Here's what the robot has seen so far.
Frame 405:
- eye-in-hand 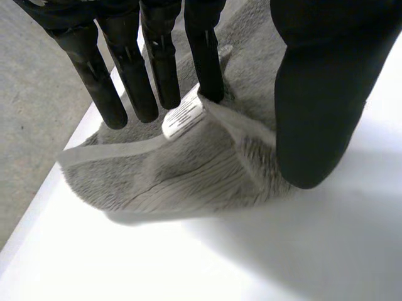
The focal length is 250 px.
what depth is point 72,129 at 641 millimeters
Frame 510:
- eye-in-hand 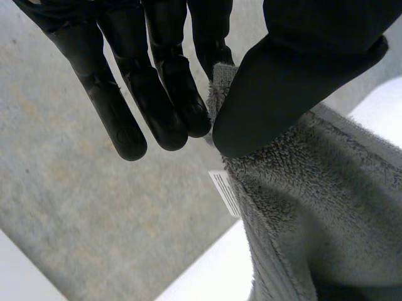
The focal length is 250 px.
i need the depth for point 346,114 871 millimeters
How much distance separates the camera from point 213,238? 716 millimeters
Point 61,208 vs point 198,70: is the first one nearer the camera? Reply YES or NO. YES
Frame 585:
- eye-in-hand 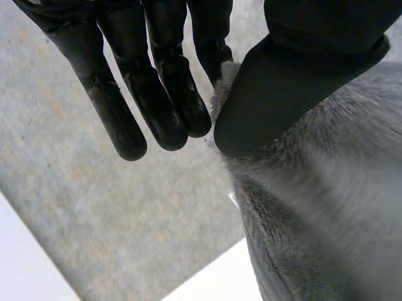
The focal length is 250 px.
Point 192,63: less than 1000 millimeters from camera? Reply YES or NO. YES
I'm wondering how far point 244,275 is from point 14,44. 799 millimeters
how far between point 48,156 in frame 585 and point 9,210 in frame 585 155 millimeters
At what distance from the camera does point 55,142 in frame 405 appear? 616 millimeters
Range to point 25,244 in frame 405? 463 millimeters
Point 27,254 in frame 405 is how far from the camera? 436 millimeters
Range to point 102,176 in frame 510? 644 millimeters
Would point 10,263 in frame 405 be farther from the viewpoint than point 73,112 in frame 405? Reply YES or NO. NO
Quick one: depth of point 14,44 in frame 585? 610 millimeters
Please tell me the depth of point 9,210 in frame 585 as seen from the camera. 593 millimeters
